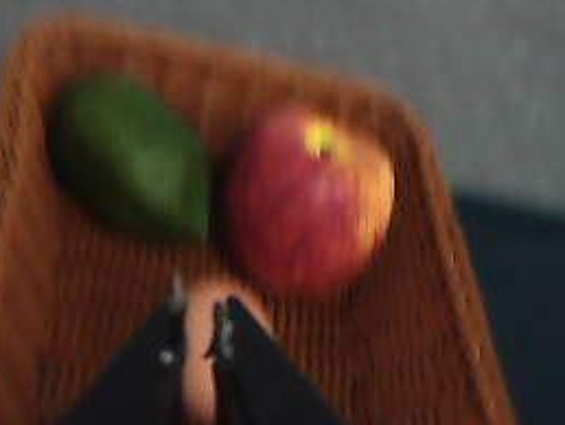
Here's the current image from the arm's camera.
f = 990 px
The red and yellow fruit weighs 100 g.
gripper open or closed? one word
Open
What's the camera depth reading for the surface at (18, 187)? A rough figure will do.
That's 37 cm.
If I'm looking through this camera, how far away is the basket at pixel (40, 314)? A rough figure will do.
Depth: 38 cm.
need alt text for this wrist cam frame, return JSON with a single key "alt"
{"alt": "Blurry view of gripper jaws over a woven basket holding a red and yellow fruit and a dark green fruit"}
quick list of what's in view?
woven basket, red-yellow fruit, green fruit, pinkish-orange object, black gripper jaws
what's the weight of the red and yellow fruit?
100 g
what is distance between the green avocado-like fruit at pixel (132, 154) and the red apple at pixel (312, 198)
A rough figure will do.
My estimate is 7 cm.
